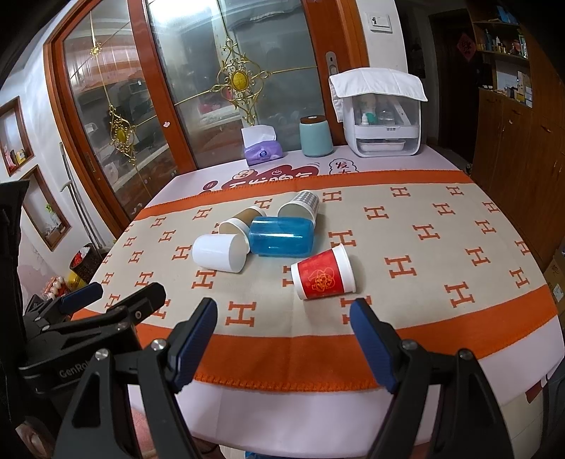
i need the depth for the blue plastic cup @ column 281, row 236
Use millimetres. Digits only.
353

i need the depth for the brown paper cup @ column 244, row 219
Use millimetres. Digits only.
385

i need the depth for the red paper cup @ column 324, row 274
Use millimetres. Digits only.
271

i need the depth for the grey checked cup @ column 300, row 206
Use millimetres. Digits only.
369

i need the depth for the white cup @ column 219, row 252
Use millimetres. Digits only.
348

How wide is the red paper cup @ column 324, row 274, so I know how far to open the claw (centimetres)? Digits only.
7.8

